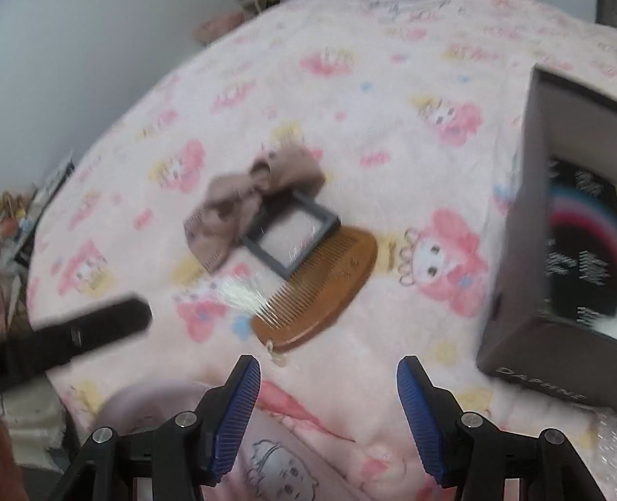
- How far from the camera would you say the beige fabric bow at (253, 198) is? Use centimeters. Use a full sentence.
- The beige fabric bow at (253, 198) appears at a camera distance of 27.5 centimeters.
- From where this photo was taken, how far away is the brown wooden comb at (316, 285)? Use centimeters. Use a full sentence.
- The estimated depth of the brown wooden comb at (316, 285) from the camera is 22.9 centimeters.
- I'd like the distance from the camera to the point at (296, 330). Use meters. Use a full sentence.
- From where the picture was taken, the point at (296, 330) is about 0.212 meters away.
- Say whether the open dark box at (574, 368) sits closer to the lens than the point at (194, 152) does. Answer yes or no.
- Yes.
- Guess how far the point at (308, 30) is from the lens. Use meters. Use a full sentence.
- The point at (308, 30) lies at roughly 0.462 meters from the camera.
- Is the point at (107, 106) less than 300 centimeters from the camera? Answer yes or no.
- Yes.
